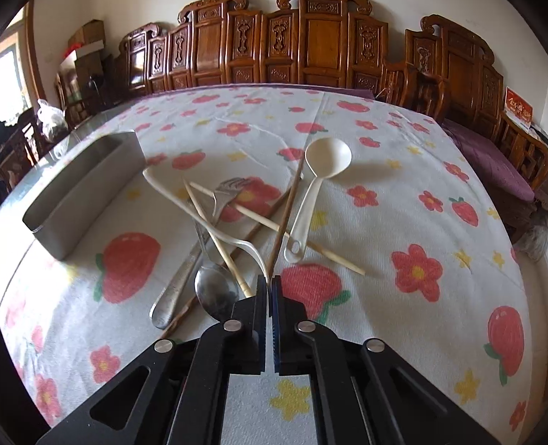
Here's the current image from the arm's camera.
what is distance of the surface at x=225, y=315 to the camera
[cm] about 13.6 centimetres
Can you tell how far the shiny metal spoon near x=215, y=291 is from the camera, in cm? about 14.0 centimetres
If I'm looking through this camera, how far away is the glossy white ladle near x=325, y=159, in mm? about 248 millimetres
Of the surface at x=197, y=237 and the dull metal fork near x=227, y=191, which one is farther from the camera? the dull metal fork near x=227, y=191
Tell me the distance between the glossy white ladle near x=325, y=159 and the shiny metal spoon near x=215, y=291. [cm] about 19.1 centimetres
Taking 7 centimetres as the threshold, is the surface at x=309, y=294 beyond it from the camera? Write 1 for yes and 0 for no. 1
